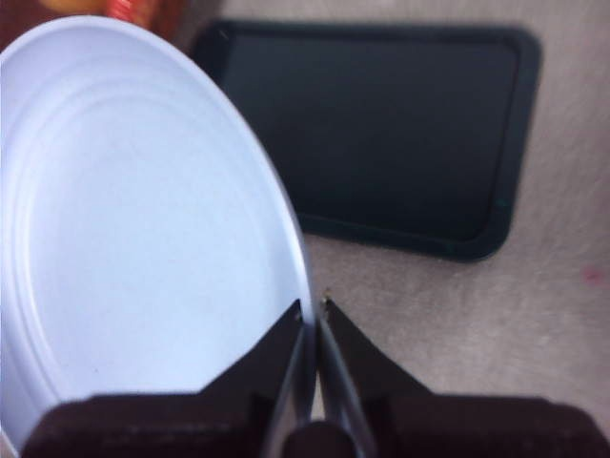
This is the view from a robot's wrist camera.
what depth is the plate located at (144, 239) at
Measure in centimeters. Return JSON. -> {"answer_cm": 17.1}
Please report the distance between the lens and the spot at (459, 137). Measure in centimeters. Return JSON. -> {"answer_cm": 28.4}
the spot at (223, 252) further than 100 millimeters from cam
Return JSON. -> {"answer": true}
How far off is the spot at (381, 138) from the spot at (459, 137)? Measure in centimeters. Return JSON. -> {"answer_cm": 5.1}
